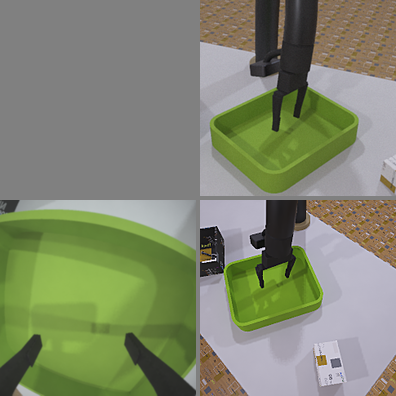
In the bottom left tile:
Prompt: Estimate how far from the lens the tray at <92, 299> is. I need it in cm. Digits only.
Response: 11.8

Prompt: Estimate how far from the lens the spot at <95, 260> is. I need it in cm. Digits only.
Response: 10.9

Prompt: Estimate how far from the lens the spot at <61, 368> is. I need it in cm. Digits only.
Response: 14.6

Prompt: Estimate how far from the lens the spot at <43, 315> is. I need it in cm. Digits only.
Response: 12.8

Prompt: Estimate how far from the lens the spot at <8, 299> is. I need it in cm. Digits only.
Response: 12.9

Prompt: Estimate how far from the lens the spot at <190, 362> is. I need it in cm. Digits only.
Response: 7.9

